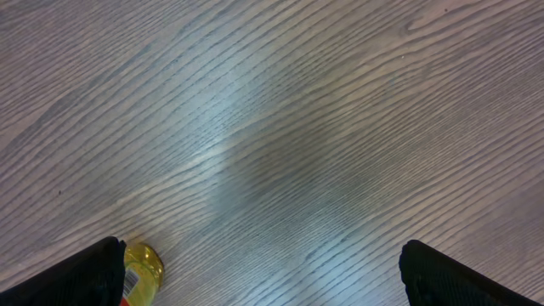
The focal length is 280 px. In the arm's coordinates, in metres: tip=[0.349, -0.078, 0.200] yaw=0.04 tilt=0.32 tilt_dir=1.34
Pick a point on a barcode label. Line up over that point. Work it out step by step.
Barcode label: pixel (131, 276)
Going straight down, the gripper lands at: (254, 160)
Gap right in the image ~ -0.116 m
Gap up in the image ~ -0.102 m
Image right, in the arm's axes = (cos(yaw), sin(yaw)) = (cos(0.04), sin(0.04)) = (0.999, 0.040)
Image up, in the arm's axes = (-sin(yaw), cos(yaw)) = (-0.040, 0.999)
Move = gap right * image right + gap up * image up = -0.116 * (0.999, 0.040) + (-0.102) * (-0.040, 0.999) = (-0.112, -0.107) m
New position = tip + move = (0.349, -0.078) + (-0.112, -0.107) = (0.237, -0.185) m
Distance to move = sqrt((-0.112)**2 + (-0.107)**2) = 0.155 m
Lined up before the move (within 0.02 m)? 0.155 >= 0.02, so no
